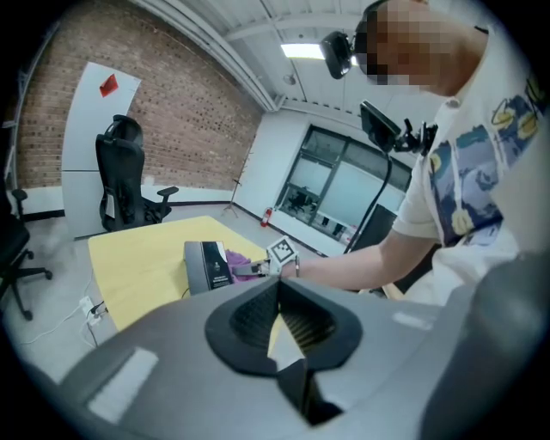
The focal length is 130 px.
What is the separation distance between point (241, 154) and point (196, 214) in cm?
164.9

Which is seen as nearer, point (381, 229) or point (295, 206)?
point (381, 229)

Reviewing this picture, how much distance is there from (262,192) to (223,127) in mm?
1535

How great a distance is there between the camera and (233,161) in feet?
8.588

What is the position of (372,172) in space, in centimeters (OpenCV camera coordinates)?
(201.1, -89.8, 227.2)

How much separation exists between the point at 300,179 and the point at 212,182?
1869 mm

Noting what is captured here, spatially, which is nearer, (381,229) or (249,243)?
(249,243)

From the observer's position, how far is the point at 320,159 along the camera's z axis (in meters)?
2.633

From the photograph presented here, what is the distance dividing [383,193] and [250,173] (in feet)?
9.644

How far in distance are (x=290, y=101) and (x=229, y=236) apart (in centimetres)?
312.4

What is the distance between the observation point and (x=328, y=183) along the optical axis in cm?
260.6

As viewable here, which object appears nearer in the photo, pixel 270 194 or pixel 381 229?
pixel 381 229

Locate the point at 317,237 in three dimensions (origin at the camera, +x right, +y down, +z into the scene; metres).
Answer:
(0.881, 0.469, 2.649)

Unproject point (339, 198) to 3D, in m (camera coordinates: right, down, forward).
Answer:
(1.332, -0.348, 2.574)

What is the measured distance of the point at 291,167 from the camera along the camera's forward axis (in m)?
2.794

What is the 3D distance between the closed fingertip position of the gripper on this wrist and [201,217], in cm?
69.5

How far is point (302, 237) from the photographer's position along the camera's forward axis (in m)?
2.744

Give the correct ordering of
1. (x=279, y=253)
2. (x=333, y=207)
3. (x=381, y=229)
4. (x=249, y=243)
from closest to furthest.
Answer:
1. (x=279, y=253)
2. (x=249, y=243)
3. (x=381, y=229)
4. (x=333, y=207)

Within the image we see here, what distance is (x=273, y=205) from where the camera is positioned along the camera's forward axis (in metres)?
2.826

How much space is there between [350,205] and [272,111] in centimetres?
264.8

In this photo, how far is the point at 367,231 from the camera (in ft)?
2.763

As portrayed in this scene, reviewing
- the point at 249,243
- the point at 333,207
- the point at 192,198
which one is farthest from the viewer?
the point at 333,207

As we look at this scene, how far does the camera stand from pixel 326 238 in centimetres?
259.3

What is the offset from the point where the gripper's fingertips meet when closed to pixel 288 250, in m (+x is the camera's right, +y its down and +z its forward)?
(0.027, 0.044, 0.241)

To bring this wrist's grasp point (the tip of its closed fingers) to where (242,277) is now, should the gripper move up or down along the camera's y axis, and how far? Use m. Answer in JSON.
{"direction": "down", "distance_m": 0.120}

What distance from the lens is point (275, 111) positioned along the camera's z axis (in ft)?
8.337

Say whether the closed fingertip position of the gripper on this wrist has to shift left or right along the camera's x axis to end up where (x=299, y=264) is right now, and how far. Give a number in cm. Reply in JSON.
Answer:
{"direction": "right", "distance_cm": 5.9}
